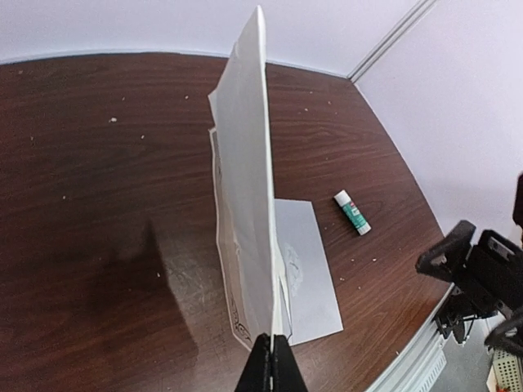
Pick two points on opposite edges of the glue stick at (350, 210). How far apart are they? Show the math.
Actual size ≈ 8.9 cm
Endpoints: (338, 192), (366, 232)
Apparent size = √((366 − 338)² + (232 − 192)²) = 49 px
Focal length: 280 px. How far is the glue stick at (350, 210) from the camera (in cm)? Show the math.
Distance from the camera = focal length × actual size ÷ apparent size = 280 × 8.9 ÷ 49 = 50.9 cm
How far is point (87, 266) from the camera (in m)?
0.257
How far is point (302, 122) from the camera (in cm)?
57.1
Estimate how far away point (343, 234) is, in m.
0.475
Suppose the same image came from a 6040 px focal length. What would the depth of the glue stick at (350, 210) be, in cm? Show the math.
Distance from the camera = focal length × actual size ÷ apparent size = 6040 × 8.9 ÷ 49 = 1097.1 cm
